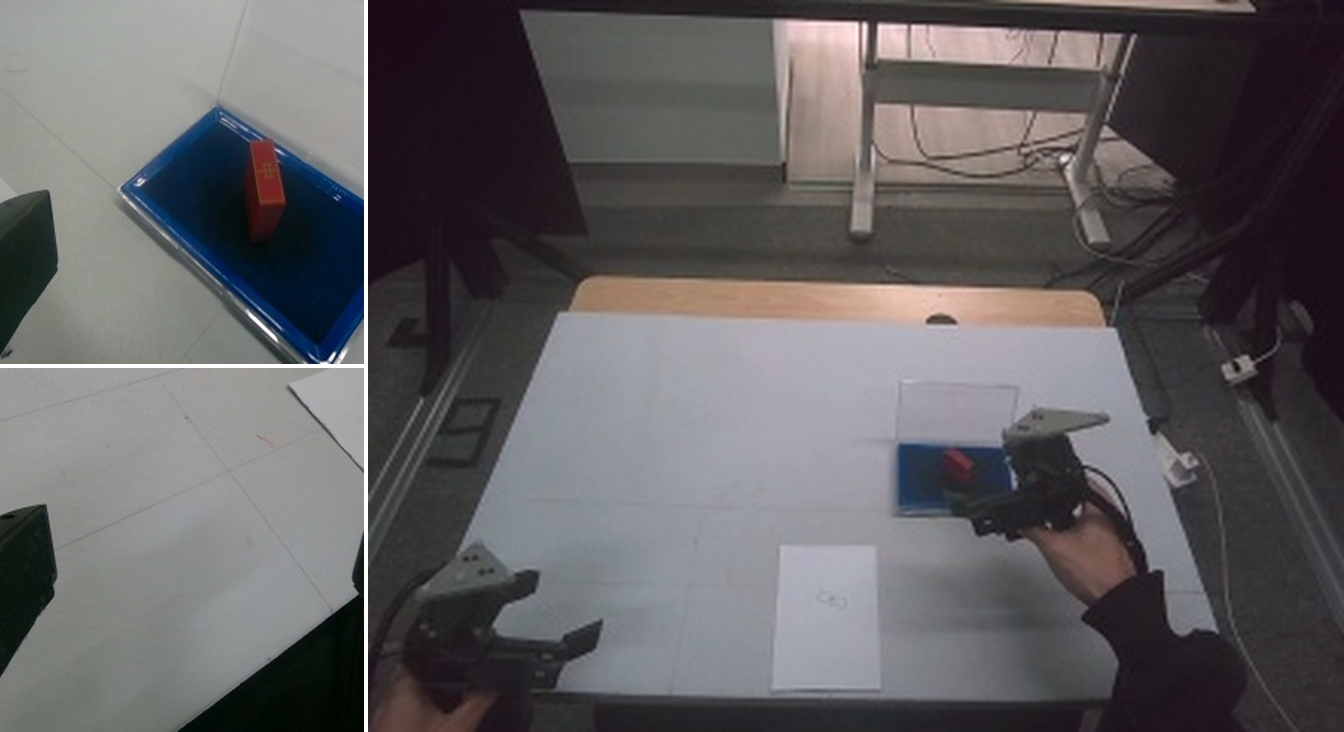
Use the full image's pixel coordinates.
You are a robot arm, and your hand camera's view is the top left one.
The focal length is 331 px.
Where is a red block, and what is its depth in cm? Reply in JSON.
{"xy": [264, 188], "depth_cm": 13.4}
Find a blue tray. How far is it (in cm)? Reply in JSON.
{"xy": [328, 334], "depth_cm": 14.3}
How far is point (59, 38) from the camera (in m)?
0.290
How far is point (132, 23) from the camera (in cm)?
29.3
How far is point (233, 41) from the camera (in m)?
0.270
